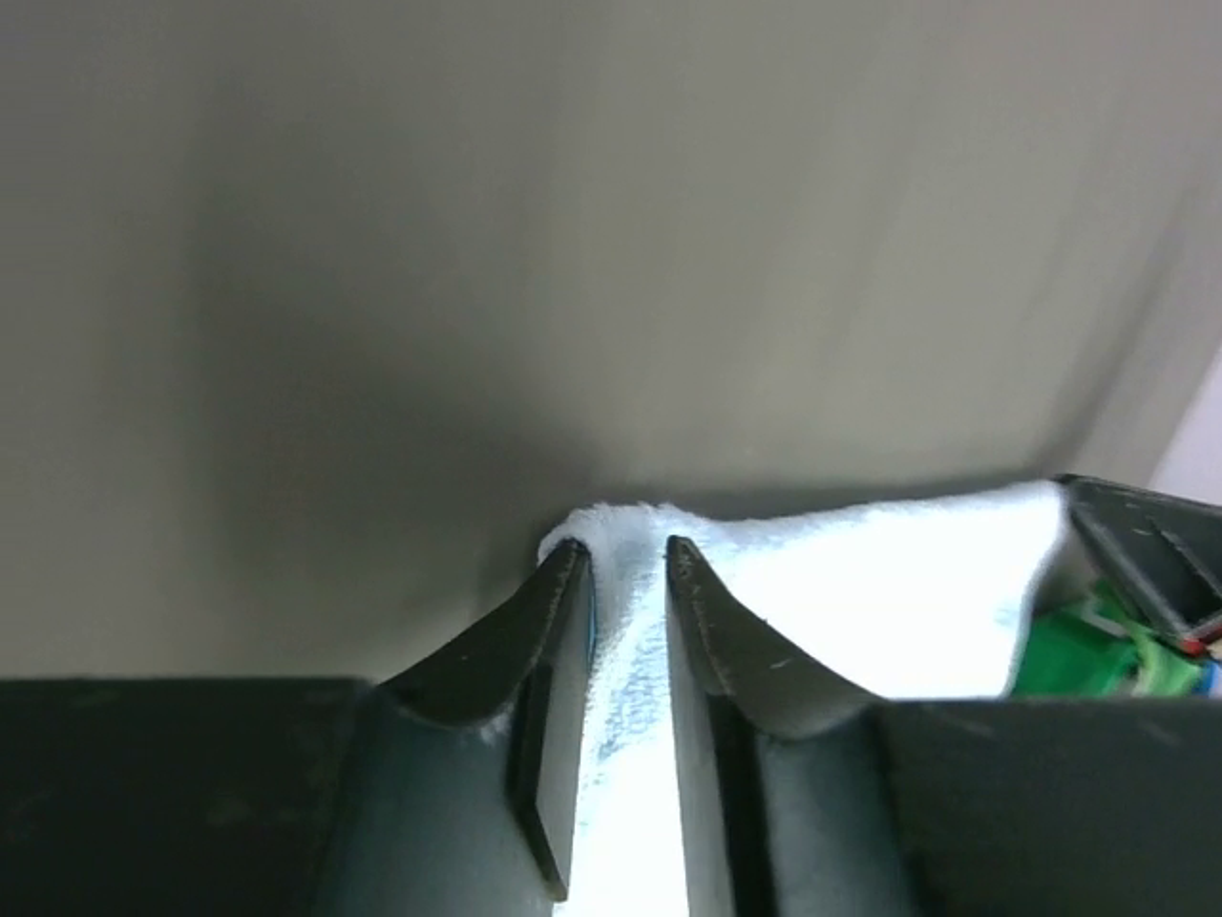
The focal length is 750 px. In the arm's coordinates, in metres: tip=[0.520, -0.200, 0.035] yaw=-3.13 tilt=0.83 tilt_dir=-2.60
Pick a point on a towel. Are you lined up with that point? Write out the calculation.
Towel: pixel (909, 593)
Going straight down, the gripper lands at: (609, 545)
Error right in the image ≈ 0.135 m
Error up in the image ≈ -0.081 m
Image right, in the arm's axes = (cos(yaw), sin(yaw)) = (cos(-3.13), sin(-3.13)) = (-1.000, -0.012)
Image up, in the arm's axes = (-sin(yaw), cos(yaw)) = (0.012, -1.000)
Move = error right × image right + error up × image up = 0.135 × (-1.000, -0.012) + (-0.081) × (0.012, -1.000) = (-0.136, 0.079) m
Goal = tip + move = (0.520, -0.200) + (-0.136, 0.079) = (0.384, -0.121) m
Distance to move = √((-0.136)² + 0.079²) = 0.157 m
Lined up (within 0.02 m)? 0.157 ≥ 0.02, so no
